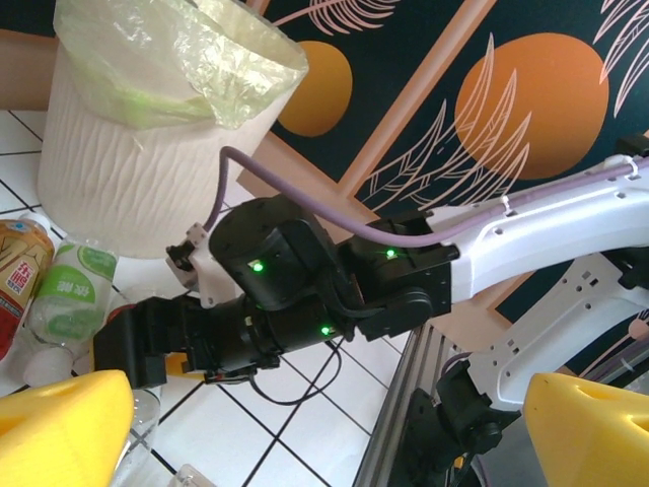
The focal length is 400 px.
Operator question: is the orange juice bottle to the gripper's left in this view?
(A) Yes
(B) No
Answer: A
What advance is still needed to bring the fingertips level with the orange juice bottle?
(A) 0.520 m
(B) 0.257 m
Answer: B
